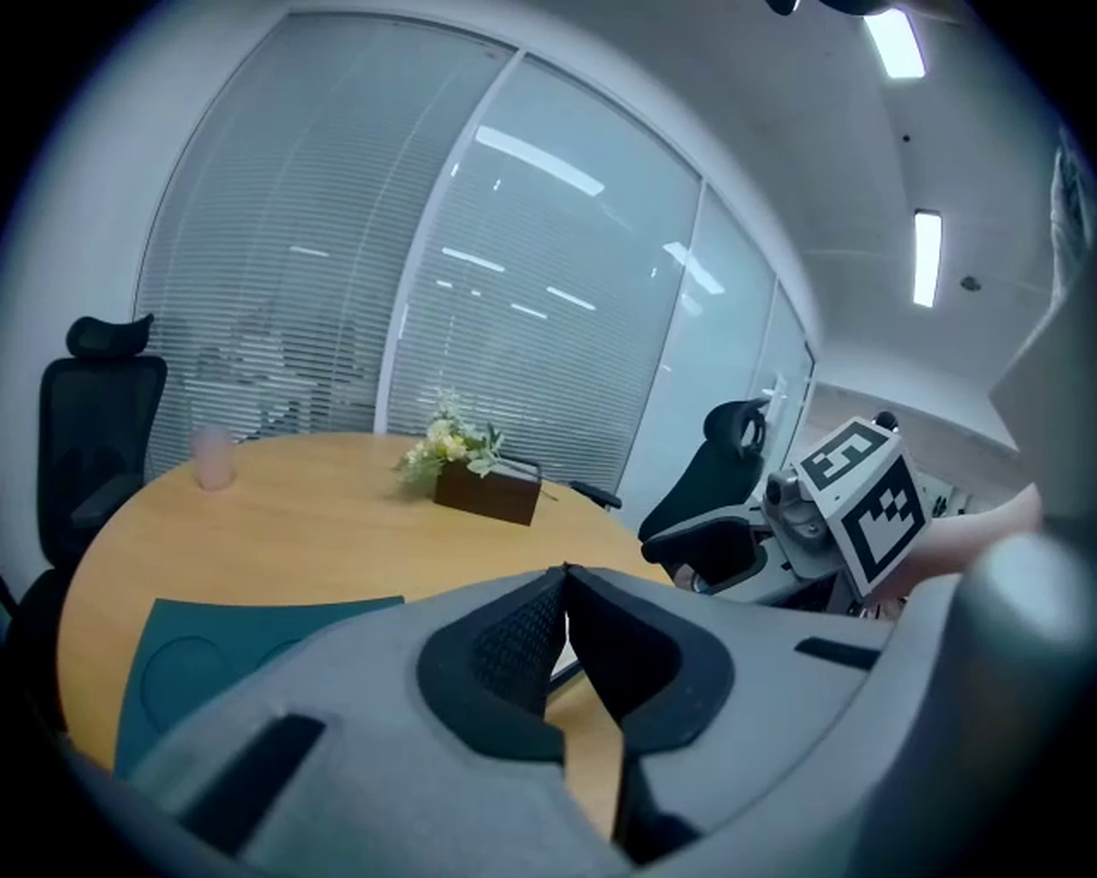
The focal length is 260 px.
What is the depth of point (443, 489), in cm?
47.0
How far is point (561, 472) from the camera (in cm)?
112.4
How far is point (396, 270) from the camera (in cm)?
62.8
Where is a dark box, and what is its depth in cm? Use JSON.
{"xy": [508, 493], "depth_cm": 48.4}
